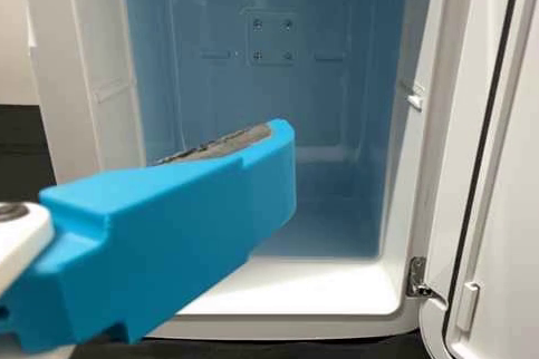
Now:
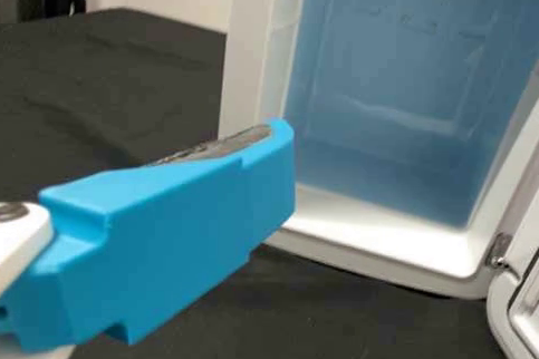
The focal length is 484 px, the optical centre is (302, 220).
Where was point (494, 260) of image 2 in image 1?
[415, 287]
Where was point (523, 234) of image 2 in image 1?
[436, 253]
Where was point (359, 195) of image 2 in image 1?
[260, 250]
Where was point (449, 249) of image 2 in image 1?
[366, 284]
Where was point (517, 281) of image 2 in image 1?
[444, 306]
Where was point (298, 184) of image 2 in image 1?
hidden
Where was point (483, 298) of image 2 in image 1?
[416, 329]
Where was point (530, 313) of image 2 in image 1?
[467, 338]
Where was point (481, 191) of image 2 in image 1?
[382, 214]
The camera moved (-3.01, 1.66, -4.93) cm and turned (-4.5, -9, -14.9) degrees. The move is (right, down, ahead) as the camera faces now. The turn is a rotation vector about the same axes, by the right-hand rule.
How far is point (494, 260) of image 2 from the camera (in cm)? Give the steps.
Same point in image 1: (415, 287)
Lens distortion: small
Without the rotation = (415, 287) rotated by (4.5, 9, 14.9) degrees = (479, 289)
Shift in y = 289 - 260 = 29 px
Pixels from centre = 289 - 220 = 69 px
Depth = (focal length * move down - pixels from centre * move ahead) / shift = (484 * 1.66 - 69 * (-4.93)) / 29 = (803.44 - (-340.17)) / 29 = 1143.61 / 29 = 39.4 cm
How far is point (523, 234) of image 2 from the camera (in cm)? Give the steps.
Same point in image 1: (436, 253)
Lens distortion: small
Without the rotation = (436, 253) rotated by (4.5, 9, 14.9) degrees = (511, 261)
Shift in y = 261 - 234 = 27 px
Pixels from centre = 261 - 220 = 41 px
Depth = (focal length * move down - pixels from centre * move ahead) / shift = (484 * 1.66 - 41 * (-4.93)) / 27 = (803.44 - (-202.13)) / 27 = 1005.57 / 27 = 37.2 cm
